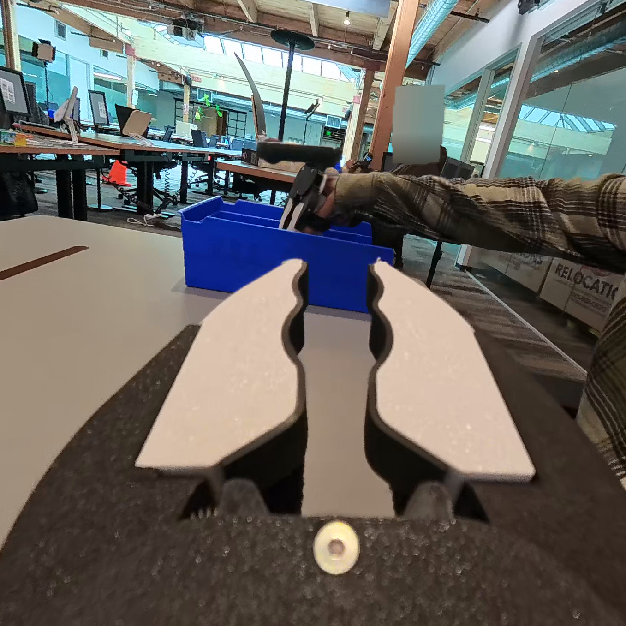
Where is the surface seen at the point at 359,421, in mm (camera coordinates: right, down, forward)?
(41, 88, 310)

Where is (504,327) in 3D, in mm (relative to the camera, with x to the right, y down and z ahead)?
(1477, 99, 2735)

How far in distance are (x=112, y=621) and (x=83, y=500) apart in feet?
0.068

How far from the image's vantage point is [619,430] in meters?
0.333

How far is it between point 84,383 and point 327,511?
0.210 metres

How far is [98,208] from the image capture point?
13.101 feet

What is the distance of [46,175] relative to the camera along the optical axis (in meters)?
4.959

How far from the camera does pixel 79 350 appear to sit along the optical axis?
13.65 inches

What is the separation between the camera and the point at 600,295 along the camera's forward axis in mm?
2479

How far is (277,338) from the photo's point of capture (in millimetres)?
92

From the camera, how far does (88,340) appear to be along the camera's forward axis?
36.5 cm

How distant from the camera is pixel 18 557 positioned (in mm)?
57

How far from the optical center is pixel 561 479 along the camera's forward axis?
0.200 feet

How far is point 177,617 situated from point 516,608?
0.040 m

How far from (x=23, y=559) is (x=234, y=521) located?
0.029 metres

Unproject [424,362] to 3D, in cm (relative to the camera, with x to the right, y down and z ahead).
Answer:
(2.6, 1.1, 8.4)
